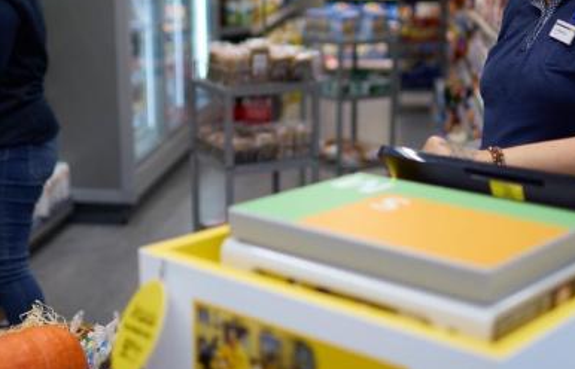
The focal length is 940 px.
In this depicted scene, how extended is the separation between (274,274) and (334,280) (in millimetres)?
94

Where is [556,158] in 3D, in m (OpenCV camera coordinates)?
(0.49, -0.05, 1.71)

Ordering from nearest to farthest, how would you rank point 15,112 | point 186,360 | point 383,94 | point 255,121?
1. point 186,360
2. point 15,112
3. point 255,121
4. point 383,94

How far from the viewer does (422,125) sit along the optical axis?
1033 cm

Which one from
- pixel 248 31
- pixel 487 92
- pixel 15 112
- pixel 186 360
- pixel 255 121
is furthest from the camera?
pixel 248 31

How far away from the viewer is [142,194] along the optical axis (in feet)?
22.1

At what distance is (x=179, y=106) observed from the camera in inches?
340

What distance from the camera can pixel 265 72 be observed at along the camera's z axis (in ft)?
16.7

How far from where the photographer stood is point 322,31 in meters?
7.01

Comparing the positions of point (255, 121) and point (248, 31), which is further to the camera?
point (248, 31)

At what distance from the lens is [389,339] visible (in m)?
0.94

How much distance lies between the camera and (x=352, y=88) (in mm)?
6954

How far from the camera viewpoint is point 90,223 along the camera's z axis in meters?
6.24

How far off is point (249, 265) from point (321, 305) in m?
0.16

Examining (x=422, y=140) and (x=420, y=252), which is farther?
(x=422, y=140)

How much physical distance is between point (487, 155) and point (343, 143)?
216 inches

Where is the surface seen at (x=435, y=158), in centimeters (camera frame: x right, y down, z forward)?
(22, -4, 139)

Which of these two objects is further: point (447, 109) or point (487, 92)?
point (447, 109)

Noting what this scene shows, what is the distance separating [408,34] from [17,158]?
371 inches

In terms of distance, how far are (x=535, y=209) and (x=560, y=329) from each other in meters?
0.26

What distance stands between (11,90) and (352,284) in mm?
2660

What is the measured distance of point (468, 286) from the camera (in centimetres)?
94

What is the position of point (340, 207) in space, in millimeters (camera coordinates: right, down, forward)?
(65, 28, 1160)
